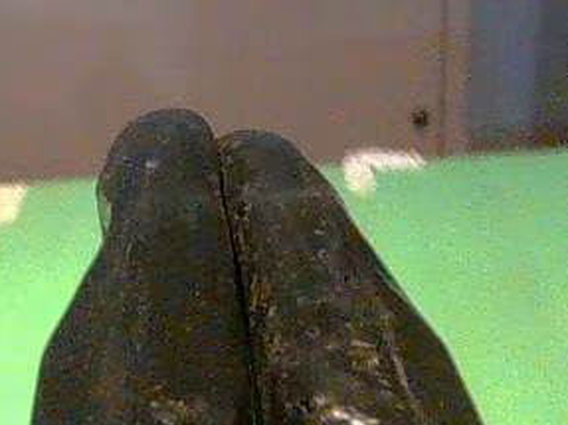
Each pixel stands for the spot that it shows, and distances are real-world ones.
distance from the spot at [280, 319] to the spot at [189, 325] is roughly 0.3 inches
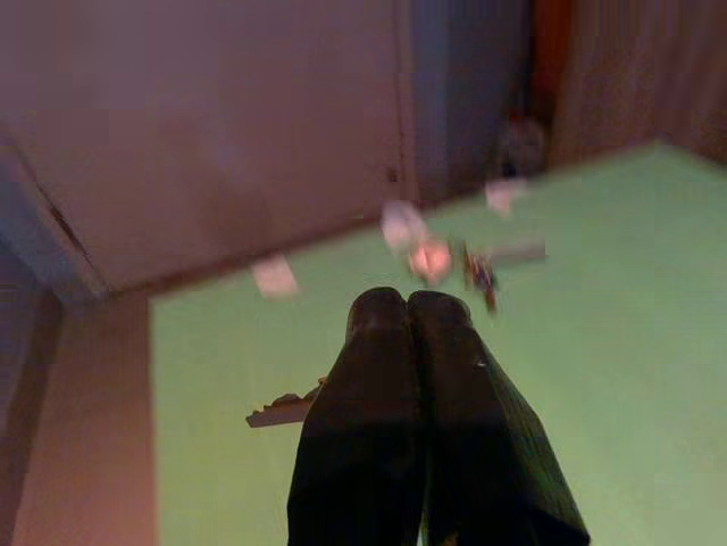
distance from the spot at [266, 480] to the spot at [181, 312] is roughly 7.6 inches
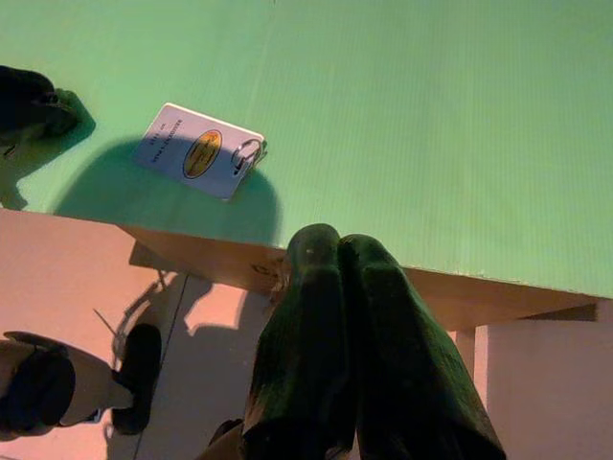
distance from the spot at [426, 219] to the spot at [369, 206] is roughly 1.4 inches
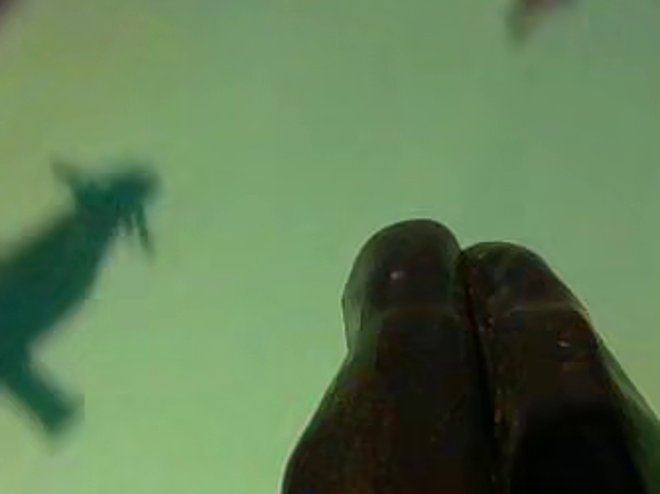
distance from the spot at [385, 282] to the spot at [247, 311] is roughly 7.9 inches
